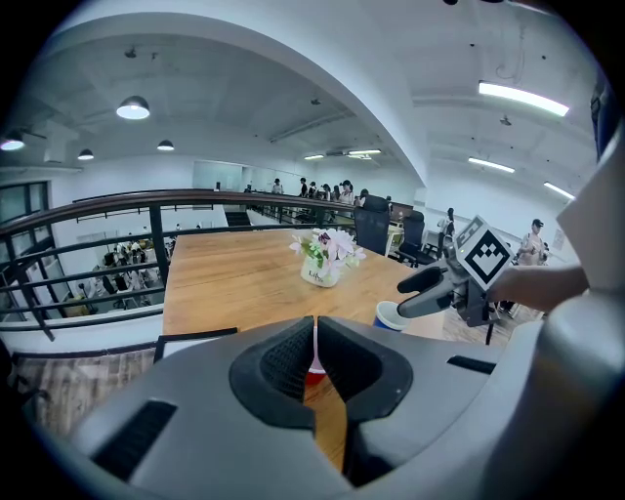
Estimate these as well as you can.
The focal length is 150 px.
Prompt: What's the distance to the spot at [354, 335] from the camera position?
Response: About 7.6 centimeters.

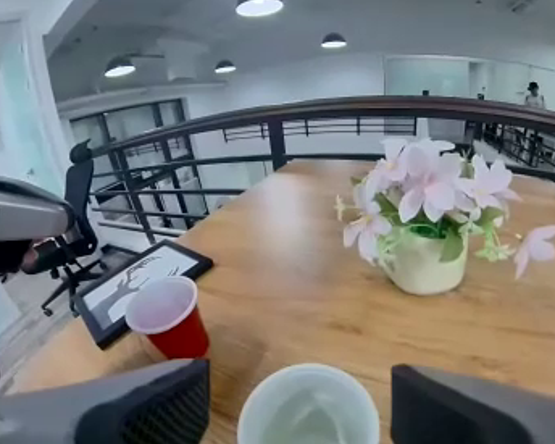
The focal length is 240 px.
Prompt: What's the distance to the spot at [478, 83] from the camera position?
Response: About 411.5 centimeters.

